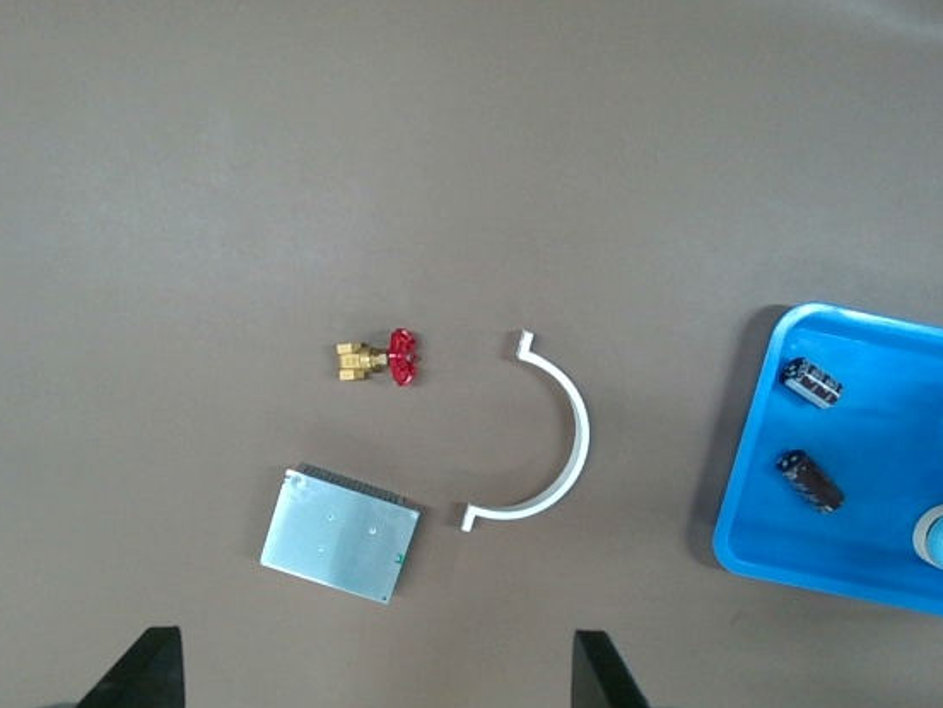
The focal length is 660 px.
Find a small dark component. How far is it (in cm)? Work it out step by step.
Pixel: (798, 467)
Opposite edges: (785, 453), (836, 509)
Size in the image = √((836 − 785)² + (509 − 453)²) = 76 px
Actual size ≈ 7.0 cm
Depth = focal length × actual size / size in the image = 660 × 7.0 / 76 = 60.8 cm
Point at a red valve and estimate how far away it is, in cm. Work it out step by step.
Pixel: (404, 344)
Opposite edges: (403, 329), (403, 385)
Size in the image = 385 − 329 = 56 px
Actual size ≈ 5.1 cm
Depth = focal length × actual size / size in the image = 660 × 5.1 / 56 = 60.1 cm
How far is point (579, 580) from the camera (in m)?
0.668
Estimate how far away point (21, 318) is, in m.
0.634
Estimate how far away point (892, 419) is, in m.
0.636
